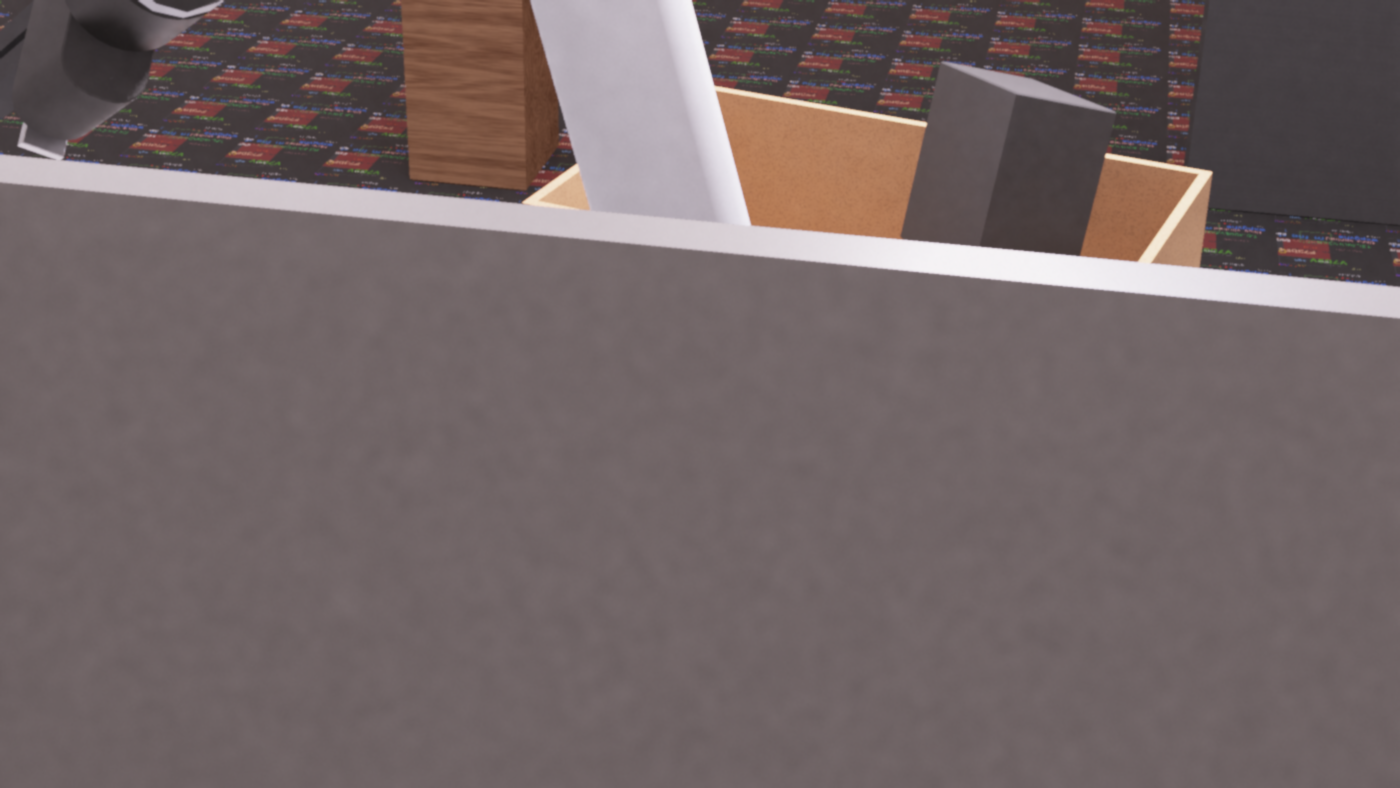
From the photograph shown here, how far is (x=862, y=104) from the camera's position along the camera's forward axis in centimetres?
370.6

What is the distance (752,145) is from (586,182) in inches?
16.01

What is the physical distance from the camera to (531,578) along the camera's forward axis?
657 mm

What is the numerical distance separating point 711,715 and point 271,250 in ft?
0.644

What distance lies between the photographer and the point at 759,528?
24.89 inches

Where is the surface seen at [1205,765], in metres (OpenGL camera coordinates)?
(0.151, -0.111, -0.639)

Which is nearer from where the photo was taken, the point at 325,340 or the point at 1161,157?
the point at 325,340

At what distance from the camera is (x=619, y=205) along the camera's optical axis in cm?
81.7

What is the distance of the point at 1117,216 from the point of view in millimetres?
1146

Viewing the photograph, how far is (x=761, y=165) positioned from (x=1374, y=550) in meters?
0.671

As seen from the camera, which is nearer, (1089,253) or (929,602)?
(929,602)

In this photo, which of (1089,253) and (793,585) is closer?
(793,585)

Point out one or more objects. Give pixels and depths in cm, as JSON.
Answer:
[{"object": "box", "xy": [1006, 164], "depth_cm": 101.4}]

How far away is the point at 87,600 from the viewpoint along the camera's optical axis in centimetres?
69.6

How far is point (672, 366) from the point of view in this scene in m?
0.613

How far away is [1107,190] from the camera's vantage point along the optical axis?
1142mm

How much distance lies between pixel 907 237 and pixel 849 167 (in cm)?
9.4

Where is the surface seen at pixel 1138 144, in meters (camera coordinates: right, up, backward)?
(0.729, 0.415, -3.557)
